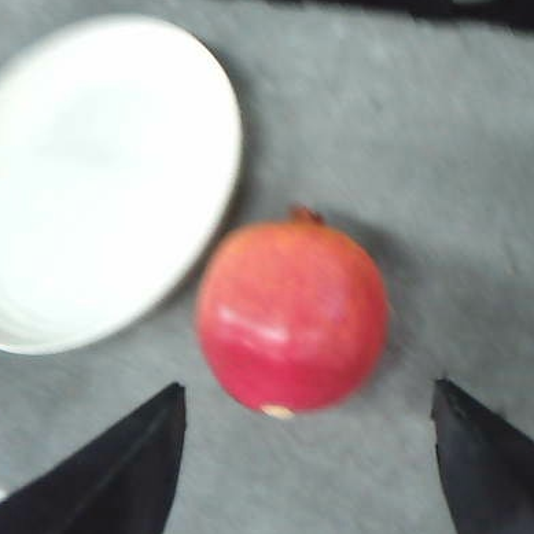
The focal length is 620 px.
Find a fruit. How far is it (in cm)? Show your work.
Pixel: (290, 317)
Edge pixels: (258, 224), (326, 406)
Size in pixels = √((326 - 258)² + (406 - 224)²) = 194 px
Actual size ≈ 7.4 cm
Depth = focal length × actual size / size in pixels = 620 × 7.4 / 194 = 23.6 cm
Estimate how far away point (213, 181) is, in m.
0.322
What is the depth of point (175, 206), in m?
0.338
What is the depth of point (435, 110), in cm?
30.6
